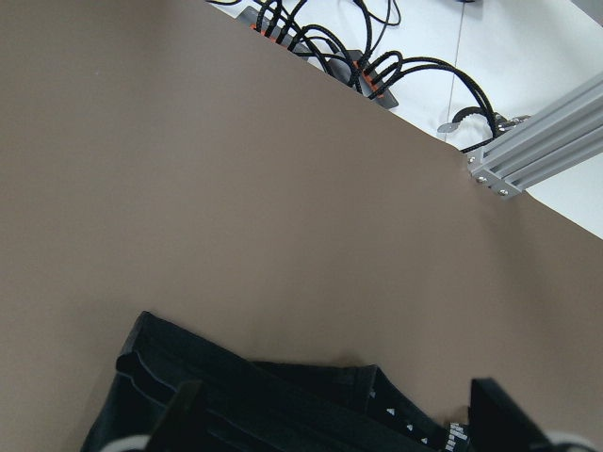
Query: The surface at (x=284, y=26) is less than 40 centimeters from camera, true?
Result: no
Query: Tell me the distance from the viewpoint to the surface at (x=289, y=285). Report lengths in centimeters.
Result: approx. 37.3 centimeters
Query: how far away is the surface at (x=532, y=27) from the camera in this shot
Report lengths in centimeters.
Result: approx. 89.7 centimeters
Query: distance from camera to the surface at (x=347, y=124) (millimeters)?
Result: approx. 469 millimeters
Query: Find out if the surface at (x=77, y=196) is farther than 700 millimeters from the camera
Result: no
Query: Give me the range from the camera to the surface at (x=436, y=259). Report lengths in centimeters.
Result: approx. 45.9 centimeters
